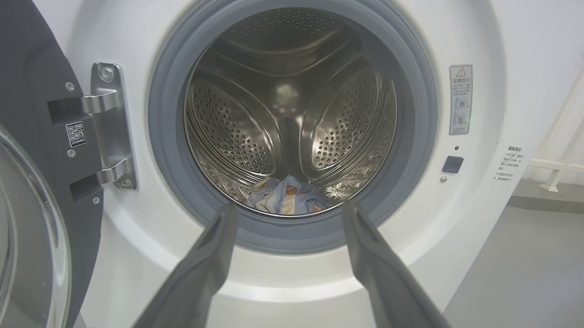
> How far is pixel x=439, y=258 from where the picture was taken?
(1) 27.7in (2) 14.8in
(2) 14.8in
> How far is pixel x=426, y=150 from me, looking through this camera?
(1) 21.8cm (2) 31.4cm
(2) 31.4cm
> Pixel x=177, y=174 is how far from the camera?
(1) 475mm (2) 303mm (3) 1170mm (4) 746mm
(2) 303mm
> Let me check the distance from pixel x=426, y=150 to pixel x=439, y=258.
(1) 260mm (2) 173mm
(2) 173mm
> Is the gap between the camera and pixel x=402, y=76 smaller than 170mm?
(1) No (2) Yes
(1) No
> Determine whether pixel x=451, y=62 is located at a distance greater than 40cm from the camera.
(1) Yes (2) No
(2) No
